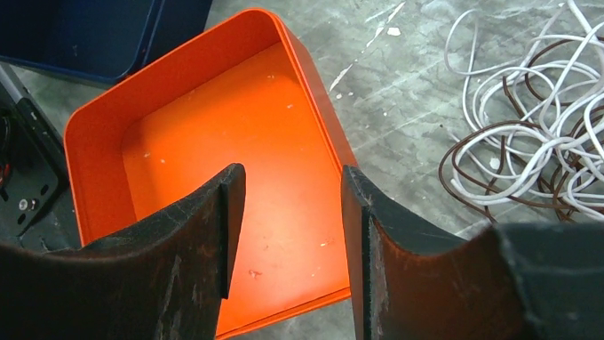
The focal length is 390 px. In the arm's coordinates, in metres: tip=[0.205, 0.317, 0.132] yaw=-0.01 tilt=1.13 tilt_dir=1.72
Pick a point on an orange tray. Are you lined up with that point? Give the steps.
Orange tray: pixel (226, 105)
Spot straight below the gripper: (357, 193)
Gap right in the picture ≈ -0.103 m
Gap up in the picture ≈ 0.070 m
Picture right, in the arm's axes = (cos(yaw), sin(yaw)) = (cos(-0.01), sin(-0.01)) = (1.000, -0.010)
Picture up, in the arm's axes = (-sin(yaw), cos(yaw)) = (0.010, 1.000)
Move = gap right × picture right + gap up × picture up = -0.103 × (1.000, -0.010) + 0.070 × (0.010, 1.000) = (-0.102, 0.071) m
Target = tip + move = (0.205, 0.317) + (-0.102, 0.071) = (0.103, 0.388) m
Length of the move = √((-0.102)² + 0.071²) = 0.124 m
Lined up (within 0.02 m)? 0.124 ≥ 0.02, so no
